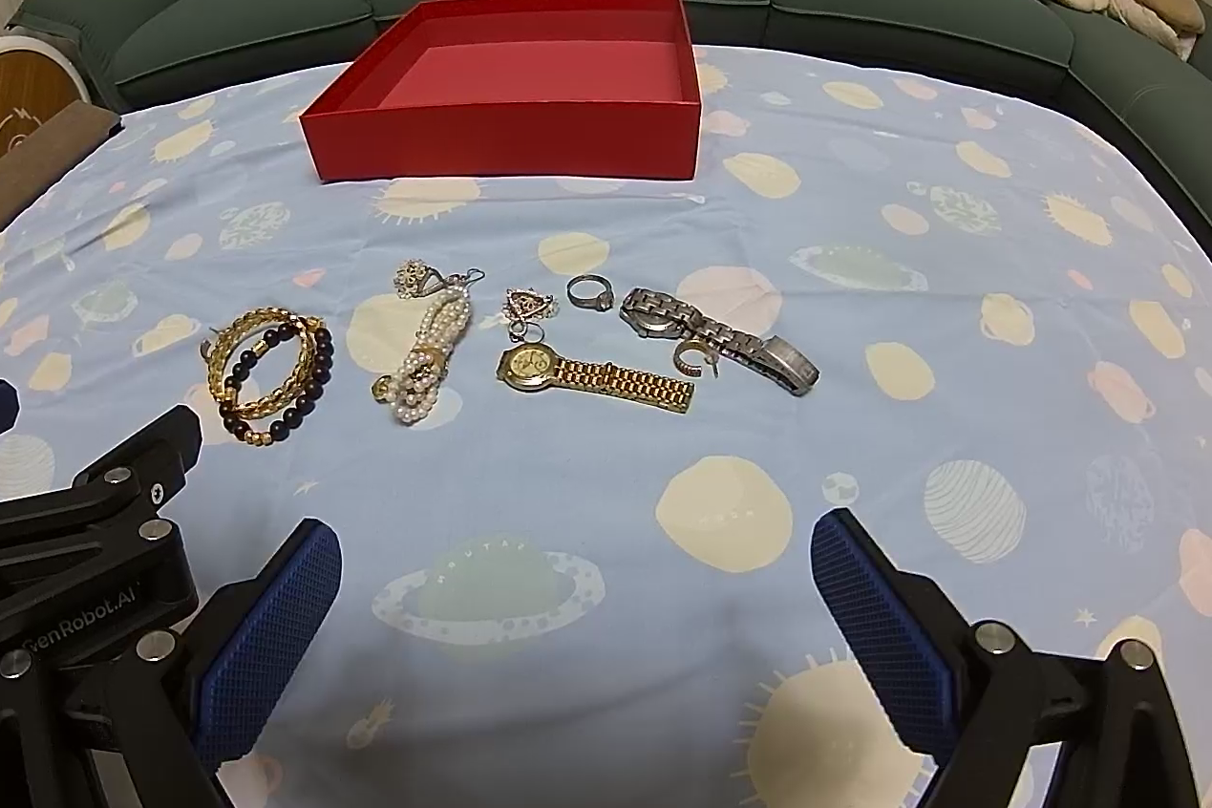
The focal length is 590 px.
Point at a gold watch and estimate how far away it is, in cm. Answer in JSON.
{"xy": [530, 367], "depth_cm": 23.9}
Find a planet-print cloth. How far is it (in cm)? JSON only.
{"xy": [578, 720], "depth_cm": 14.9}
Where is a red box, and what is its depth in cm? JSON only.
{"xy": [499, 82], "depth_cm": 43.2}
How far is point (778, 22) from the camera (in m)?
0.863
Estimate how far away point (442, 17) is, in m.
0.475
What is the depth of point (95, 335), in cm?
27.2
